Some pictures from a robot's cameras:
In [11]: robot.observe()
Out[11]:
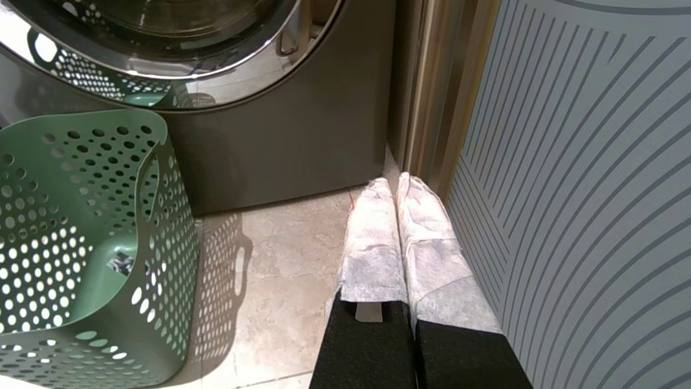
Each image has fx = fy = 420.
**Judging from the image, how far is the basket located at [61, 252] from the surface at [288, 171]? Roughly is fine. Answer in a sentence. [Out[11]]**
The direct distance between the basket located at [61, 252] and the surface at [288, 171] works out to 43 centimetres.

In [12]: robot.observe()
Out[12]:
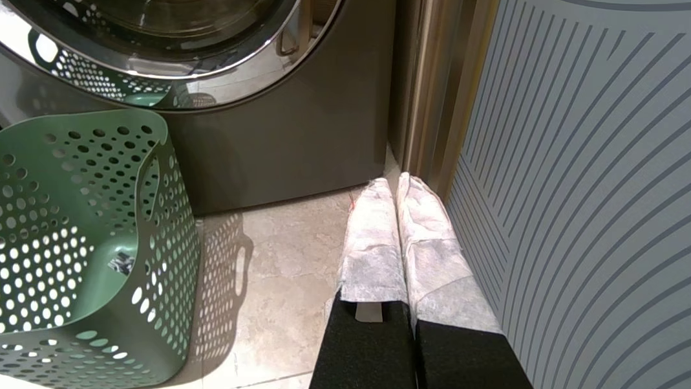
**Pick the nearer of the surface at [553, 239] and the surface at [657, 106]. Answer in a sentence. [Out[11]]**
Comparing the surface at [553, 239] with the surface at [657, 106], the nearer to the camera is the surface at [657, 106].

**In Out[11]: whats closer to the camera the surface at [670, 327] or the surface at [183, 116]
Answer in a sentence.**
The nearer to the camera, of the surface at [670, 327] and the surface at [183, 116], is the surface at [670, 327].

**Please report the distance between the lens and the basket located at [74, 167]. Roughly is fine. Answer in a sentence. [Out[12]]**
The camera depth at the basket located at [74, 167] is 74 centimetres.

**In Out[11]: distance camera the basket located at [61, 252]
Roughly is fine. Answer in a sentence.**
Looking through the camera, the basket located at [61, 252] is about 76 centimetres away.

